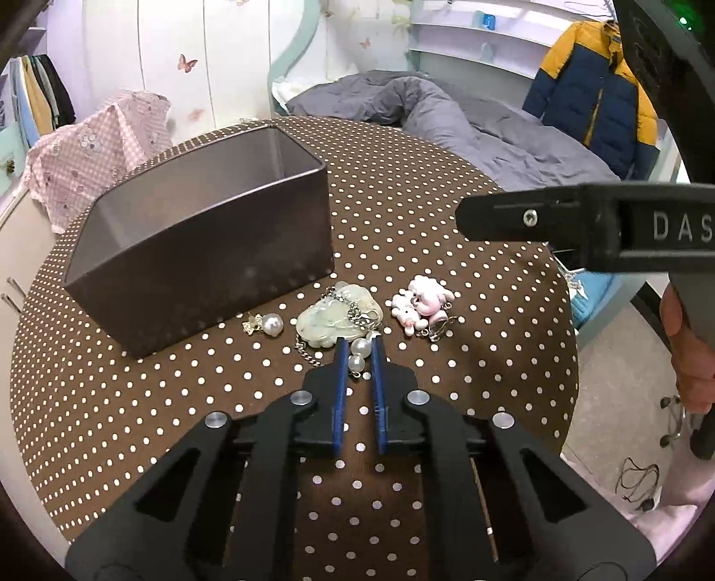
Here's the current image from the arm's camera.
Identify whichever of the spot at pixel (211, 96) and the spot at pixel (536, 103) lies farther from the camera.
The spot at pixel (211, 96).
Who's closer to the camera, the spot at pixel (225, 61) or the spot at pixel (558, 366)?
The spot at pixel (558, 366).
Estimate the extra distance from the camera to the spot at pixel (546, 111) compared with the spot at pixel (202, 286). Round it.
79cm.
